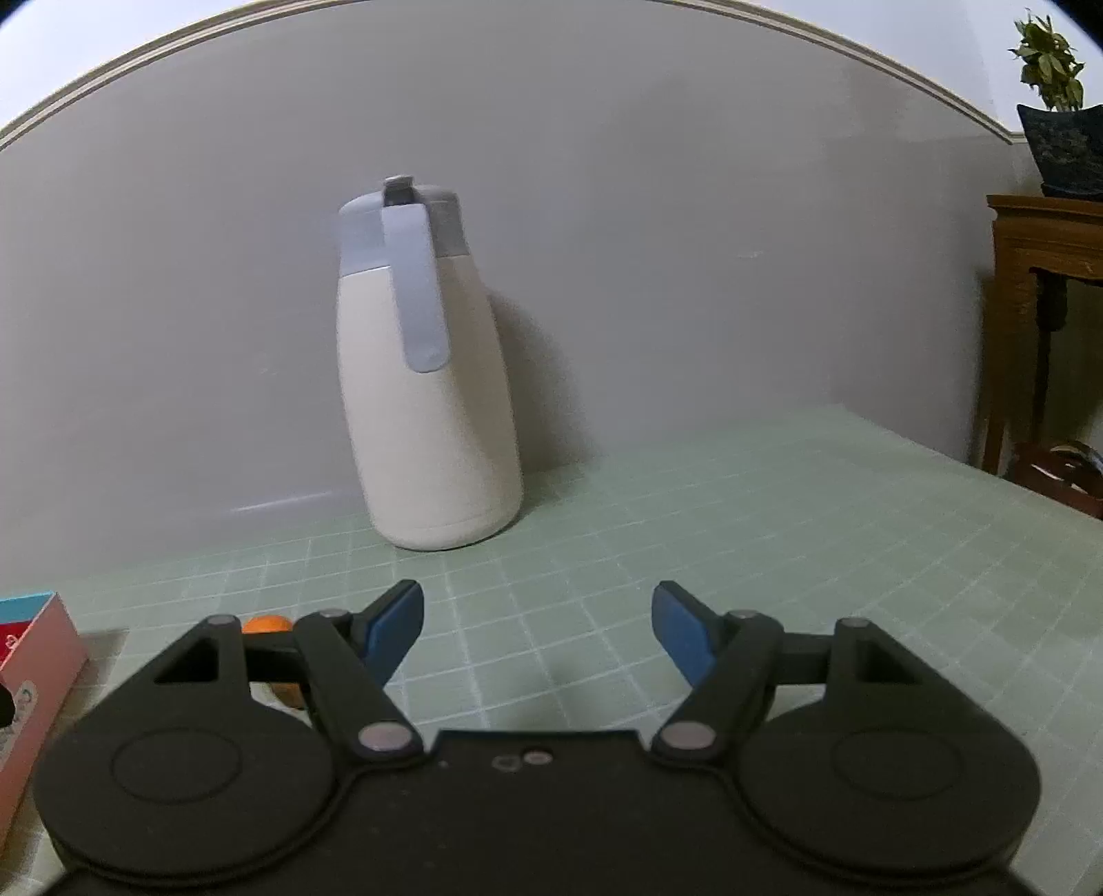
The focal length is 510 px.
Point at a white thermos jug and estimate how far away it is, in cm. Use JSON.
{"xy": [457, 493], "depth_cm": 35.8}
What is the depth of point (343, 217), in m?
0.305
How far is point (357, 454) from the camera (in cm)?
36.7
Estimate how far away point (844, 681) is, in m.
0.063
